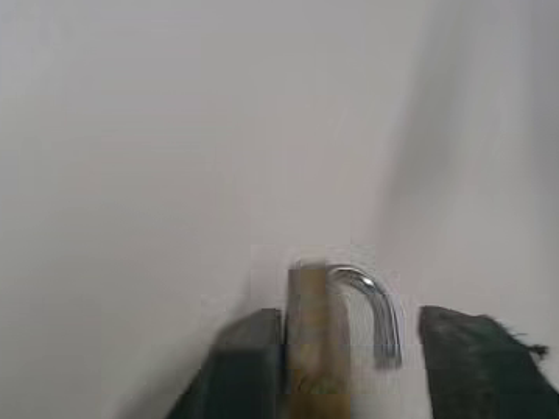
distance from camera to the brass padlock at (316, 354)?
Approx. 9.0cm

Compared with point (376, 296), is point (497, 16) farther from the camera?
Yes

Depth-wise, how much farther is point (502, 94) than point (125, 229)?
Approx. 9.5cm

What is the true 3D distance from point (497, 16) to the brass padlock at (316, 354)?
Approx. 20.8cm

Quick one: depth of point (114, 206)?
Approx. 12.0cm

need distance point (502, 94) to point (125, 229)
Approx. 14.9cm

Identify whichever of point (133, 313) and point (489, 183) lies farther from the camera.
Point (489, 183)

